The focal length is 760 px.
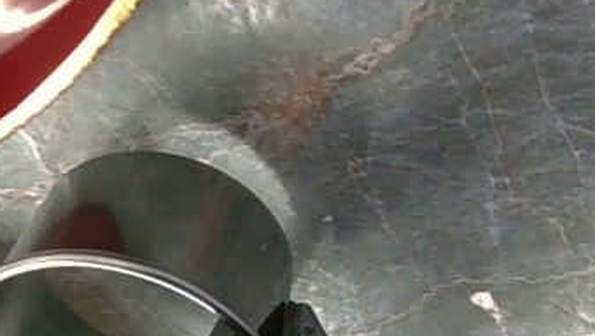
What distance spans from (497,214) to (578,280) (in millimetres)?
21

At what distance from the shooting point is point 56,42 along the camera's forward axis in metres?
0.13

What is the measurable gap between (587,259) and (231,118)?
71 millimetres

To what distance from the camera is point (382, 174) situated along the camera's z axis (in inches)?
5.58

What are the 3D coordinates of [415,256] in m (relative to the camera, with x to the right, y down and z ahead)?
(0.023, 0.018, 0.150)

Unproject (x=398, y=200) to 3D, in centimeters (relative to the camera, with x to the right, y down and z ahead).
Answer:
(1.9, 0.6, 14.4)

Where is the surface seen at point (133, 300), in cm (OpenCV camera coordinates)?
(-3.6, 2.9, 16.5)

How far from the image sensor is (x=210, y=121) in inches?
5.77

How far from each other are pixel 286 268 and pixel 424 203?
0.097ft

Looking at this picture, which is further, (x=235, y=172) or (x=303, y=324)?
(x=235, y=172)

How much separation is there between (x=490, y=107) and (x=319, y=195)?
0.04 meters

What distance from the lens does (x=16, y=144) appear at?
0.17 meters

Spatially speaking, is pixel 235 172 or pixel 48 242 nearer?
pixel 48 242

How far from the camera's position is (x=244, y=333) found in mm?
119

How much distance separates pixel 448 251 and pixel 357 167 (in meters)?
0.03

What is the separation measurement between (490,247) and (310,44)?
5.1 centimetres

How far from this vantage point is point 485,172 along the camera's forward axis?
0.14m

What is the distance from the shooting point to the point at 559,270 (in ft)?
0.47

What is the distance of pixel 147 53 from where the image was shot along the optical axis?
0.14m

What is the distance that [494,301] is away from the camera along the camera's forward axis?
0.15 metres
